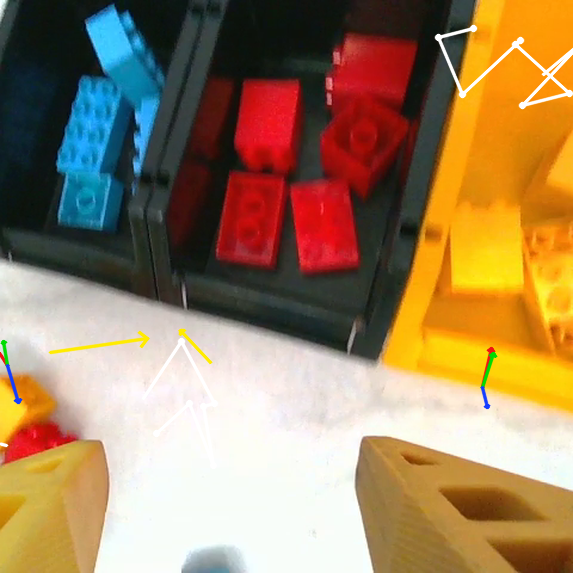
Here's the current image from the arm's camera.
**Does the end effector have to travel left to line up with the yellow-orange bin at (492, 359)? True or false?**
false

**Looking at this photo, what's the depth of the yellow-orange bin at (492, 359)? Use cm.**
Looking through the camera, the yellow-orange bin at (492, 359) is about 21 centimetres away.

